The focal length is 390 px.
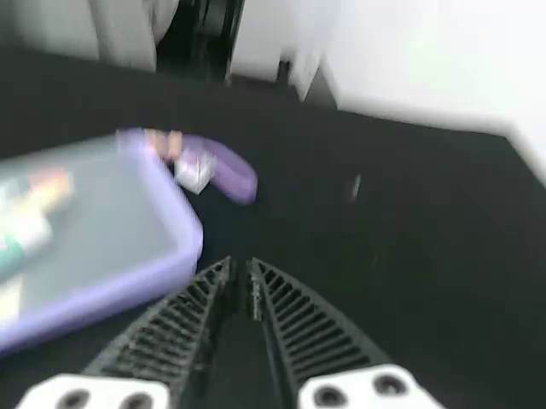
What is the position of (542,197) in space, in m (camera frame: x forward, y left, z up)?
(0.444, -0.314, 0.004)

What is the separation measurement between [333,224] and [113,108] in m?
0.24

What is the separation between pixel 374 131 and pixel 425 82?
17.60 inches

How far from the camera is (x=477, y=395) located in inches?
10.76

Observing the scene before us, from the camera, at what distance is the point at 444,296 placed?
1.056ft

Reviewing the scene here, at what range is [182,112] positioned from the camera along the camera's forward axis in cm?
39.9

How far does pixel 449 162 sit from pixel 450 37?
42.5cm

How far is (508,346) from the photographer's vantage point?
1.005 feet

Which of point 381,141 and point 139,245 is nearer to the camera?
point 139,245

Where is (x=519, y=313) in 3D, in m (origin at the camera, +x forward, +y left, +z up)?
(0.330, -0.213, -0.096)

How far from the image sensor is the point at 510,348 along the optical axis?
0.30 meters

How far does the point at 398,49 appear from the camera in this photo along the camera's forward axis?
2.927 feet

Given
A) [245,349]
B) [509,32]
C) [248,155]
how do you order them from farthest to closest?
[509,32]
[248,155]
[245,349]

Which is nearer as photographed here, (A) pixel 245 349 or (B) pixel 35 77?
(A) pixel 245 349

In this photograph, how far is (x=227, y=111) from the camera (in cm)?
41.5

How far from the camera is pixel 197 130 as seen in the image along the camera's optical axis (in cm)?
38.6

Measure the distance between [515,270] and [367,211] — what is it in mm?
147

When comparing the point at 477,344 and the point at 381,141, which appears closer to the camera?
the point at 477,344

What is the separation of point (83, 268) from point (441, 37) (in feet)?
2.56

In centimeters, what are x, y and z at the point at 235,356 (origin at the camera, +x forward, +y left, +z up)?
(25.1, 2.1, -10.1)

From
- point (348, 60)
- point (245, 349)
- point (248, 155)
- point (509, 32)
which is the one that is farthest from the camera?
point (348, 60)

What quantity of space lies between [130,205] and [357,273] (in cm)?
19.0

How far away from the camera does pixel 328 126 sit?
1.429 ft
